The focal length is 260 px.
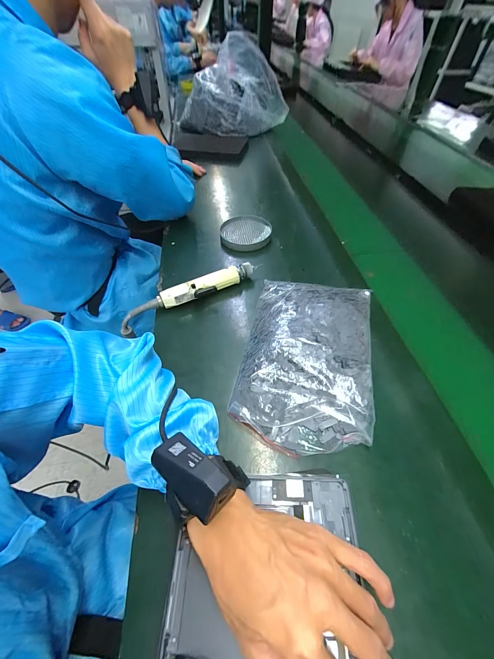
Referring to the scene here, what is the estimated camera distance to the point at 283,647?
0.17m

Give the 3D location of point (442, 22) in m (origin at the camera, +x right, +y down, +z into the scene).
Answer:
(0.777, -1.218, 1.049)

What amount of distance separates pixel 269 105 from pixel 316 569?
4.380ft

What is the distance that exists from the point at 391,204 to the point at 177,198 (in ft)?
2.76

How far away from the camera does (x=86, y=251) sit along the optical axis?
0.56 metres

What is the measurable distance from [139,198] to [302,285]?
1.157 ft

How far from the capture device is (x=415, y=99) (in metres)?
1.27

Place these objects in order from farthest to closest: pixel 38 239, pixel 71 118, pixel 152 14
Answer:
pixel 152 14, pixel 38 239, pixel 71 118

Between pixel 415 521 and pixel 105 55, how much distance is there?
32.24 inches

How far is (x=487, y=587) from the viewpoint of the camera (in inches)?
9.40

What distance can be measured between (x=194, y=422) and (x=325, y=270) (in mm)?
402

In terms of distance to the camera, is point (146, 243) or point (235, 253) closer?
point (235, 253)

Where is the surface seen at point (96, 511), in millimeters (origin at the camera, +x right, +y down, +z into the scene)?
(-237, 285, 414)

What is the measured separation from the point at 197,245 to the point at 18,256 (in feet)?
1.14

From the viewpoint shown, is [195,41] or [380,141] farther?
[195,41]

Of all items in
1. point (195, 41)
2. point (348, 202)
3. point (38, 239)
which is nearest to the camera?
point (38, 239)

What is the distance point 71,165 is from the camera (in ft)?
1.37

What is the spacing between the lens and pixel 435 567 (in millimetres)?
249

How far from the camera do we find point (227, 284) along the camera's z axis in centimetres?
48.3

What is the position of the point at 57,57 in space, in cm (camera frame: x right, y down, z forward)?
(-24.7, -35.4, 34.4)

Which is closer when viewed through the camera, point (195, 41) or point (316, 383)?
point (316, 383)

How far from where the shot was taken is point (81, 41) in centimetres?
49.7

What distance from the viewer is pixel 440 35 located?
1095mm
